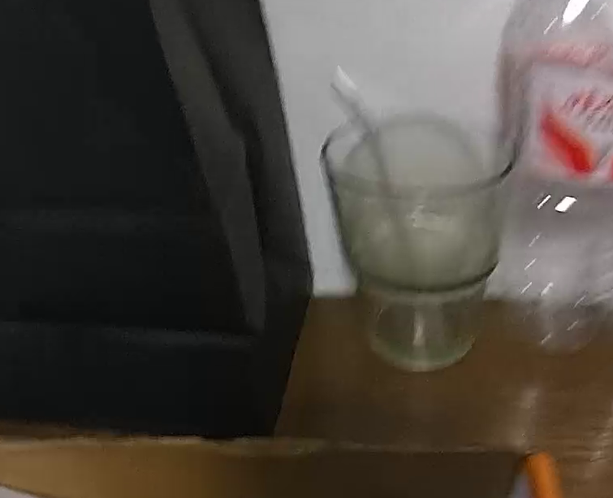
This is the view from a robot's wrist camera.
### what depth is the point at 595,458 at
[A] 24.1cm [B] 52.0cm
A

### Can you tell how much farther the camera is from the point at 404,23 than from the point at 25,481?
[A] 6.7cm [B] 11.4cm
A

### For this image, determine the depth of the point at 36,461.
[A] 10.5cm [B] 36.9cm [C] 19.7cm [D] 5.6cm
C

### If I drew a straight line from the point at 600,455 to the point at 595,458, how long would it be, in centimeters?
0.4cm.

